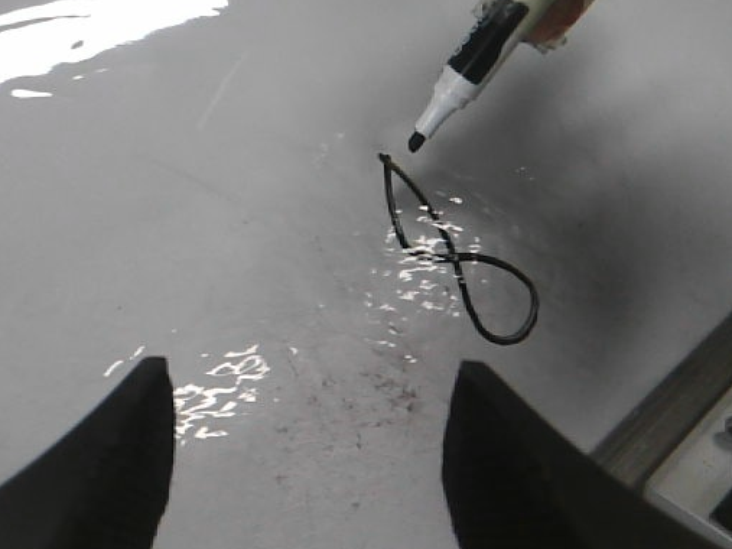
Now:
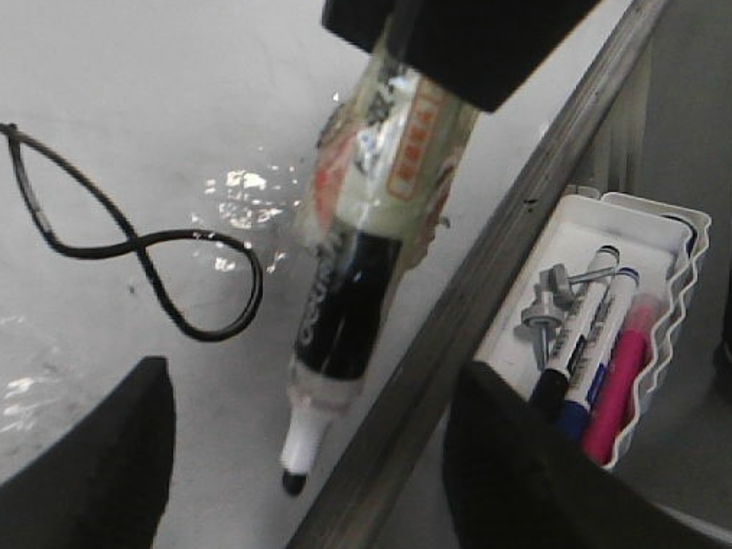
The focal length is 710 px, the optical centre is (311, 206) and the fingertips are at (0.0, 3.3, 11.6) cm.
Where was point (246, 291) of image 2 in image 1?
[525, 312]
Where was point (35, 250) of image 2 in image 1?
[390, 245]
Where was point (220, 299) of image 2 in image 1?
[505, 313]
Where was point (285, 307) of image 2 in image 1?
[554, 334]
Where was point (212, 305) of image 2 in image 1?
[500, 316]
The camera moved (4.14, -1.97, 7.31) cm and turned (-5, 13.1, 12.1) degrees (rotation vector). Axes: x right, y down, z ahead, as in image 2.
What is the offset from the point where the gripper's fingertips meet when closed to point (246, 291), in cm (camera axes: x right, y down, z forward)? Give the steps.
Same point in image 1: (525, 312)
Lens distortion: small
Without the rotation = (525, 312) rotated by (5, -13.1, -12.1) degrees = (367, 218)
Shift in x = 367 - 246 = 121 px
Pixels from centre = 367 - 311 = 56 px
Depth = (focal length * move right - pixels from centre * move ahead) / shift = (710 * 4.14 - 56 * 7.31) / 121 = (2939.4 - 409.36) / 121 = 2530.04 / 121 = 20.9 cm
Right of the camera = (x - centre x) * depth / focal length = (246 - 311) * 20.9 / 710 = -1.9 cm
Down from the camera = (y - centre y) * depth / focal length = (291 - 206) * 20.9 / 710 = 2.5 cm
Offset = (right, down, depth) - fingertips = (-1.9, 2.5, 20.9) - (0.0, 3.3, 11.6) = (-1.9, -0.8, 9.3) cm
Is that point where the fingertips would close? no
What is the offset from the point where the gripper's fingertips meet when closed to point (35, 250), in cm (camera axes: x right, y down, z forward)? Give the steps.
Same point in image 1: (390, 245)
Lens distortion: small
Without the rotation = (390, 245) rotated by (5, -13.1, -12.1) degrees = (228, 183)
Shift in x = 228 - 35 = 193 px
Pixels from centre = 228 - 311 = -83 px
Depth = (focal length * move right - pixels from centre * move ahead) / shift = (710 * 4.14 - (-83) * 7.31) / 193 = (2939.4 - (-606.73)) / 193 = 3546.13 / 193 = 18.4 cm
Right of the camera = (x - centre x) * depth / focal length = (35 - 311) * 18.4 / 710 = -7.2 cm
Down from the camera = (y - centre y) * depth / focal length = (250 - 206) * 18.4 / 710 = 1.1 cm
Offset = (right, down, depth) - fingertips = (-7.2, 1.1, 18.4) - (0.0, 3.3, 11.6) = (-7.2, -2.2, 6.8) cm
Is that point where the fingertips would close? no
